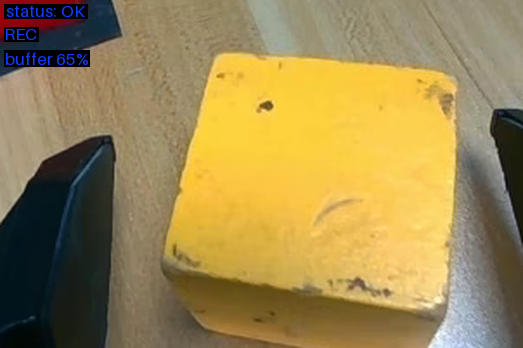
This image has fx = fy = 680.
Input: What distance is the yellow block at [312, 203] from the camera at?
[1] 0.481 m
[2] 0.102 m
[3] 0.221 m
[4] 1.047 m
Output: 2
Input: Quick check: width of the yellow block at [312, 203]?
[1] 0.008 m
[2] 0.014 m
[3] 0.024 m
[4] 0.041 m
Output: 4
